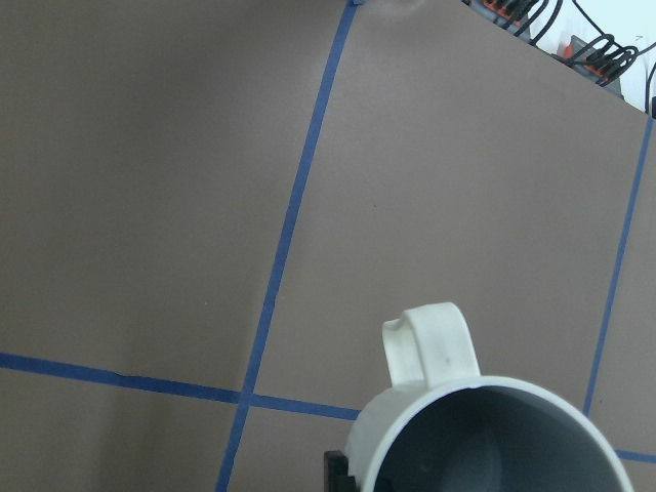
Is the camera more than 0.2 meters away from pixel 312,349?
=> yes
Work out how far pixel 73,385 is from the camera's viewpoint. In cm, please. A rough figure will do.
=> 34 centimeters
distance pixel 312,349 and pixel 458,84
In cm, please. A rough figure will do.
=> 29 centimeters
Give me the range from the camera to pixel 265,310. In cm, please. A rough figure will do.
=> 39 centimeters
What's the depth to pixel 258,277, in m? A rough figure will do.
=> 0.39 meters
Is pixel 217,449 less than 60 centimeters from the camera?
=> yes
